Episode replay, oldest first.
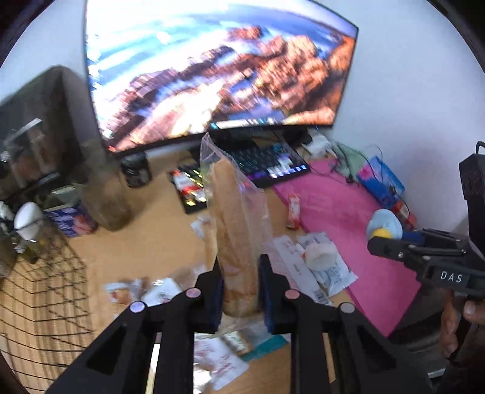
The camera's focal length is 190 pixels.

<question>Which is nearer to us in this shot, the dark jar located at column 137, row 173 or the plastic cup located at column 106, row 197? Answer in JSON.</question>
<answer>{"estimate": "plastic cup"}</answer>
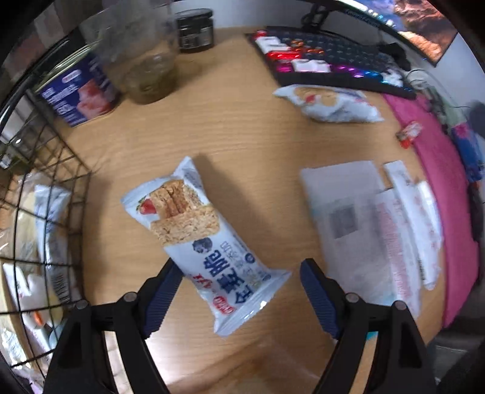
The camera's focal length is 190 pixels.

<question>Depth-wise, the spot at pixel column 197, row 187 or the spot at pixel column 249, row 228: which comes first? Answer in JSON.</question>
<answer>{"estimate": "spot at pixel column 197, row 187"}</answer>
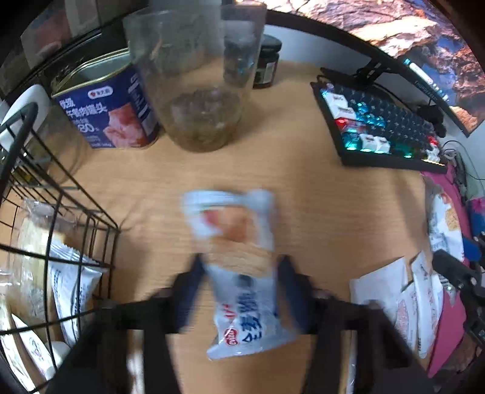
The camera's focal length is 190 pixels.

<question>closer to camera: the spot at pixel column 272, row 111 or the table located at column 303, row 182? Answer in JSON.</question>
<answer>{"estimate": "table located at column 303, row 182"}</answer>
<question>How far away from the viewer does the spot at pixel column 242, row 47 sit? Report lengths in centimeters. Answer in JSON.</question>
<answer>{"estimate_cm": 7.5}</answer>
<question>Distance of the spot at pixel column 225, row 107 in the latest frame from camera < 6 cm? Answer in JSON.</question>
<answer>{"estimate": false}</answer>
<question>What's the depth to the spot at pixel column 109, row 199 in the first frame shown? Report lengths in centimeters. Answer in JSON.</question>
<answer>{"estimate_cm": 23.6}</answer>
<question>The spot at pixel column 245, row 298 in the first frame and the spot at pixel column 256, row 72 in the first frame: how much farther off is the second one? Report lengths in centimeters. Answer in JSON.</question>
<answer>{"estimate_cm": 17.6}</answer>
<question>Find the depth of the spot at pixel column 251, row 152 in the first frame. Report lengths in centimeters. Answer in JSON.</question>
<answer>{"estimate_cm": 41.6}</answer>
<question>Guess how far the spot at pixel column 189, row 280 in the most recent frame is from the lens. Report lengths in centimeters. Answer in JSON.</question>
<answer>{"estimate_cm": 8.2}</answer>
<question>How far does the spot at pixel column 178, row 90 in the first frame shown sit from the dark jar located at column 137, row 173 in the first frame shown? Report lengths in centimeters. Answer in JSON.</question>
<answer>{"estimate_cm": 19.0}</answer>
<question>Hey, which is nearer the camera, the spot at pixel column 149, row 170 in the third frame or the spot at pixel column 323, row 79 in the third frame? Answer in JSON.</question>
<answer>{"estimate": "spot at pixel column 149, row 170 in the third frame"}</answer>
